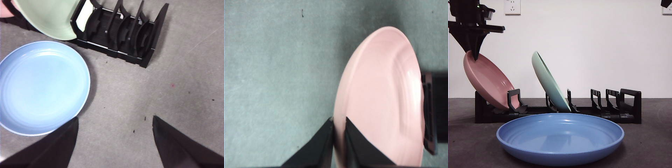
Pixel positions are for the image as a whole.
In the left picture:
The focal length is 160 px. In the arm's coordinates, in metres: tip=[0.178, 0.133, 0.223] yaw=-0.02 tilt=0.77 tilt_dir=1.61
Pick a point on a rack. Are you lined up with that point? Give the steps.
Rack: at (131, 33)
Where the gripper would land if lowered vertically: (120, 138)
Gap right in the image ≈ 0.022 m
Gap up in the image ≈ 0.185 m
Image right, in the arm's axes = (cos(yaw), sin(yaw)) = (cos(-0.02), sin(-0.02)) = (1.000, -0.020)
Image up, in the arm's axes = (-sin(yaw), cos(yaw)) = (0.020, 1.000)
Move = gap right · image right + gap up · image up = 0.022 · (1.000, -0.020) + 0.185 · (0.020, 1.000) = (0.026, 0.185) m
New position = tip + move = (0.178, 0.133) + (0.026, 0.185) = (0.204, 0.318) m
Length of the move = √(0.026² + 0.185²) = 0.187 m
Lined up (within 0.02 m)? 0.187 ≥ 0.02, so no
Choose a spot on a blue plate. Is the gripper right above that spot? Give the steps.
Blue plate: at (40, 86)
Where the gripper would land if lowered vertically: (120, 138)
Gap right in the image ≈ -0.171 m
Gap up in the image ≈ 0.104 m
Image right, in the arm's axes = (cos(yaw), sin(yaw)) = (cos(-0.02), sin(-0.02)) = (1.000, -0.020)
Image up, in the arm's axes = (-sin(yaw), cos(yaw)) = (0.020, 1.000)
Move = gap right · image right + gap up · image up = -0.171 · (1.000, -0.020) + 0.104 · (0.020, 1.000) = (-0.169, 0.107) m
New position = tip + move = (0.178, 0.133) + (-0.169, 0.107) = (0.009, 0.240) m
Length of the move = √((-0.169)² + 0.107²) = 0.200 m
Lined up (within 0.02 m)? 0.200 ≥ 0.02, so no
